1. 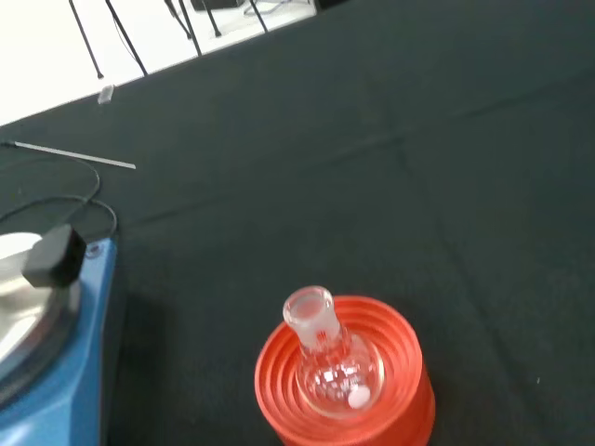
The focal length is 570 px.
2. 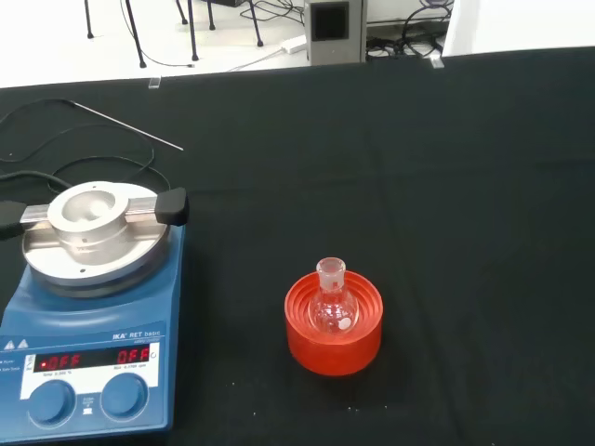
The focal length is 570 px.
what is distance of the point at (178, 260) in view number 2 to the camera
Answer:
58.6 centimeters
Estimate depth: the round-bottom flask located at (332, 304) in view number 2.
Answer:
53.3 centimeters
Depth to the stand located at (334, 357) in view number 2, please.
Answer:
52.3 centimeters
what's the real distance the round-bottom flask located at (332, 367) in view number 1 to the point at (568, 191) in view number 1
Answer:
24.1 centimeters
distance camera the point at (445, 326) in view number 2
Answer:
58.3 centimeters
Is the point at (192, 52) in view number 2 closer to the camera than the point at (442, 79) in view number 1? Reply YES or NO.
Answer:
NO
